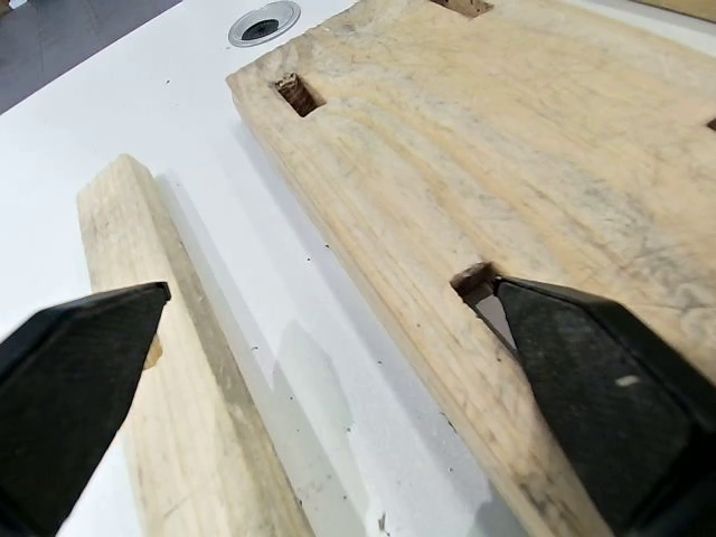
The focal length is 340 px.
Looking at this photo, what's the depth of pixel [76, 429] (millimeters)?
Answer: About 64 mm from the camera.
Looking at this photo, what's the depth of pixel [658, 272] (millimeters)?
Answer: About 94 mm from the camera.
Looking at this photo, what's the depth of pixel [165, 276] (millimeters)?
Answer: About 139 mm from the camera.
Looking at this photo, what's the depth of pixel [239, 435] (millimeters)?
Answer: About 102 mm from the camera.
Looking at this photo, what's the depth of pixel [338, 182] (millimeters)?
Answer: About 136 mm from the camera.
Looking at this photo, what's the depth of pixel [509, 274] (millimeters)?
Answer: About 102 mm from the camera.
